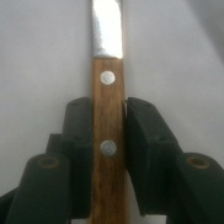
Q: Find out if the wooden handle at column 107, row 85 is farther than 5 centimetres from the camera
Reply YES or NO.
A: YES.
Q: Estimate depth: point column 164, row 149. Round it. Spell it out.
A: Seven centimetres.
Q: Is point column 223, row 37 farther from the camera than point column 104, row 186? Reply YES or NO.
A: YES.
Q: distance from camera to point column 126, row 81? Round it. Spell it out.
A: Eleven centimetres.
